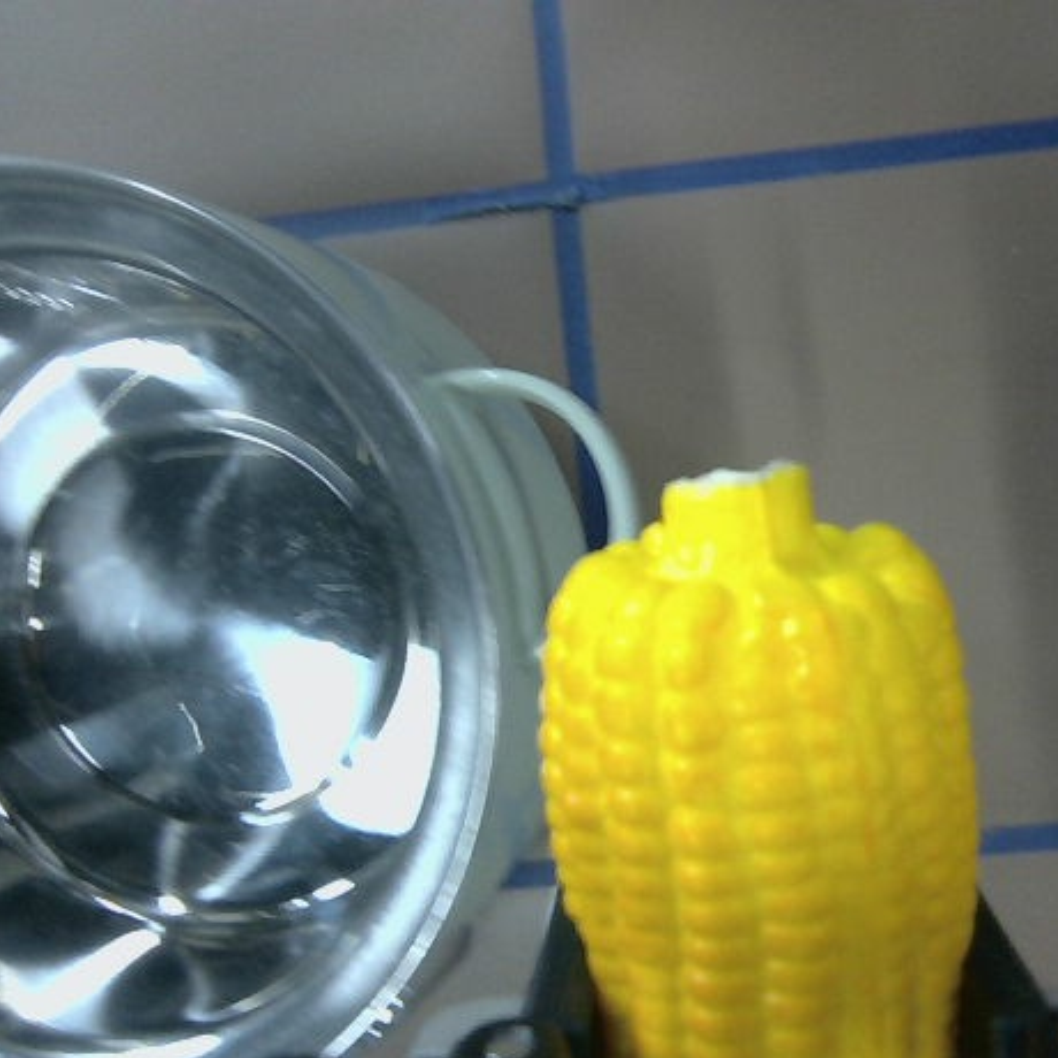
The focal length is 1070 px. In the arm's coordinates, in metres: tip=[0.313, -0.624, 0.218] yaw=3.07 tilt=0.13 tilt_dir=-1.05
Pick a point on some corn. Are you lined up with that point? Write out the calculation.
Corn: at (760, 792)
Going straight down, the gripper lands at: (765, 939)
Offset right in the image ≈ 0.001 m
Offset up in the image ≈ 0.034 m
Image right, in the arm's axes = (cos(yaw), sin(yaw)) = (cos(3.07), sin(3.07)) = (-0.997, 0.072)
Image up, in the arm's axes = (-sin(yaw), cos(yaw)) = (-0.072, -0.997)
Move = offset right × image right + offset up × image up = 0.001 × (-0.997, 0.072) + 0.034 × (-0.072, -0.997) = (-0.003, -0.034) m
Target = tip + move = (0.313, -0.624) + (-0.003, -0.034) = (0.310, -0.658) m
Distance to move = √((-0.003)² + (-0.034)²) = 0.034 m
Lined up (within 0.02 m)? 0.034 ≥ 0.02, so no
